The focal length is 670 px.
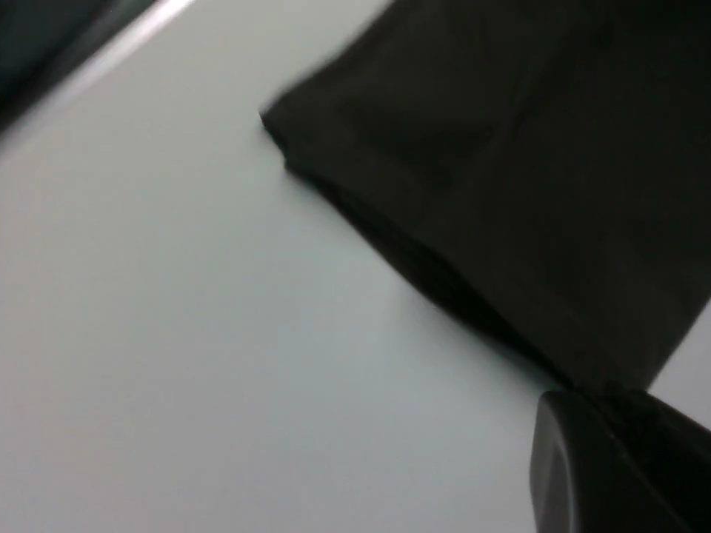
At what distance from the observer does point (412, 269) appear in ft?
1.146

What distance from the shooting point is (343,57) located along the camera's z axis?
0.391 m

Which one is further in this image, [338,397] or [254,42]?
[254,42]

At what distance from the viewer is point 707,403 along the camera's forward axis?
0.308 m

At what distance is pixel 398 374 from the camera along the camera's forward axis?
332 mm

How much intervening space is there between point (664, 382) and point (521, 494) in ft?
0.277

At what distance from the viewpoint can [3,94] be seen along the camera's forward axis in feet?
1.335

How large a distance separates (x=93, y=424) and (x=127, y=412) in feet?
0.062

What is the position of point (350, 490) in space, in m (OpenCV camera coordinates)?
(-0.002, 0.107, 0.318)

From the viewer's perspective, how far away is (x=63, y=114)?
408 mm

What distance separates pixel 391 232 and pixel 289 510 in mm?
149

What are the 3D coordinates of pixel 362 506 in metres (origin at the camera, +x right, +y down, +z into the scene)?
(0.003, 0.113, 0.315)

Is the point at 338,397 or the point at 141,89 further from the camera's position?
the point at 141,89

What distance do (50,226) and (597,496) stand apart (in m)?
0.367

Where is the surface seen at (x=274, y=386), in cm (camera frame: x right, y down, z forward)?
(-4.1, 6.1, 33.9)

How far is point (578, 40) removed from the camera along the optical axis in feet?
1.227

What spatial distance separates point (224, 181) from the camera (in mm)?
379

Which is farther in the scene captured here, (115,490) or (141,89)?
(141,89)

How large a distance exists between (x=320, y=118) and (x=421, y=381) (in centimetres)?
16.1

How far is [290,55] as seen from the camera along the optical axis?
39.8cm

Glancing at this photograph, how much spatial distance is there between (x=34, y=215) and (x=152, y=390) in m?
0.132
